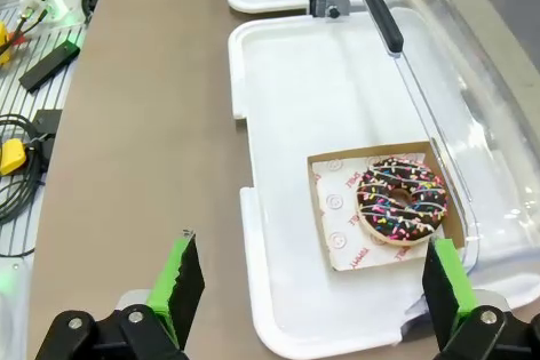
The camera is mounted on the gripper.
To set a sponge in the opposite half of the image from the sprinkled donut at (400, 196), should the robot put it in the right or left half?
left
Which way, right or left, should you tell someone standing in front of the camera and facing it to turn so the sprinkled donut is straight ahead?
left
